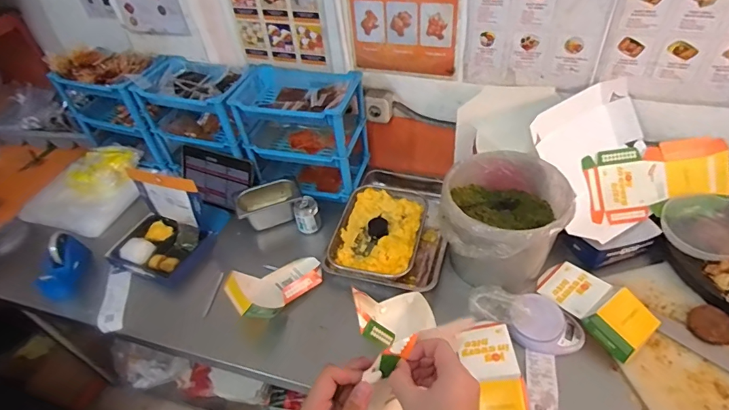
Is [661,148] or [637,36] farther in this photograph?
[661,148]

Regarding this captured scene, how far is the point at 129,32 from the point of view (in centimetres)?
128.4

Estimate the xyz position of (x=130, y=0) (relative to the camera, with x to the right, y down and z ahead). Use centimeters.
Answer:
(-65.8, -57.4, 118.8)

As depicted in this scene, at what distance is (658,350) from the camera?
0.829 m

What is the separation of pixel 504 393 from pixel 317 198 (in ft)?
2.224

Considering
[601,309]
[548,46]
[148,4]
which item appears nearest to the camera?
[601,309]

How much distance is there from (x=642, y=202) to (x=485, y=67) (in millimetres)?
500

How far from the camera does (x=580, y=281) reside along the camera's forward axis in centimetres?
92.9

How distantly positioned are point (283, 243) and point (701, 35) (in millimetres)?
1068

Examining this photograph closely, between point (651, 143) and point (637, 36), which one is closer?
point (637, 36)

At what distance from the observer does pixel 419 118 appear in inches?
48.45

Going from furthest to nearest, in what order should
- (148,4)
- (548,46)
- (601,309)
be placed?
(148,4) → (548,46) → (601,309)

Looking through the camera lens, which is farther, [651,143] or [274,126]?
[274,126]

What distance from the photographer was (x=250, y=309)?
90.1cm

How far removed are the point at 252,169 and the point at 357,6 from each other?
20.26 inches

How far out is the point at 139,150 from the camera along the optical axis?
4.562 feet

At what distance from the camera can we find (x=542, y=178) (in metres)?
0.962

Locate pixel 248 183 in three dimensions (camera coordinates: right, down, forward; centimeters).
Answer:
(-32.5, -6.0, 118.9)

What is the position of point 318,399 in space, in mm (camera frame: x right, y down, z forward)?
(-47, 200, 434)

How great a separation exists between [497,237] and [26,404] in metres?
1.720

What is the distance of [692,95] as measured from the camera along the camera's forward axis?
36.80 inches

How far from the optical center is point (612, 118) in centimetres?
101.4

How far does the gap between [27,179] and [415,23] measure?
1.391 m
